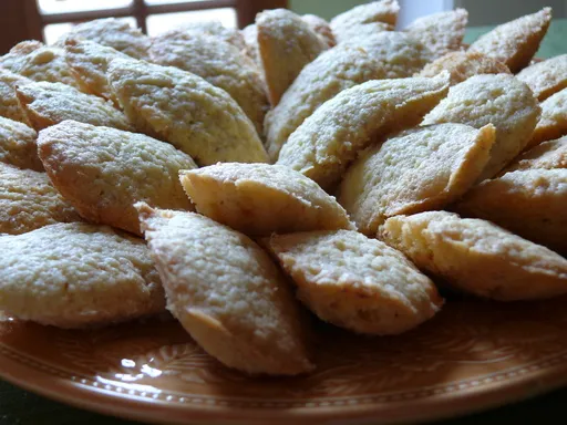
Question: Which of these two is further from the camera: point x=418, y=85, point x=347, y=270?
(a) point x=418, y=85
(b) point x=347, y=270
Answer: (a)

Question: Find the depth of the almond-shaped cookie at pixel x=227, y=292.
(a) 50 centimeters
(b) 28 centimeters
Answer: (b)

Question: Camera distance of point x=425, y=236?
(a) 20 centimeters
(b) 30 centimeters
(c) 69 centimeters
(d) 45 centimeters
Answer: (b)

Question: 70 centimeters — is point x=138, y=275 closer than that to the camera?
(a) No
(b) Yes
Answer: (b)

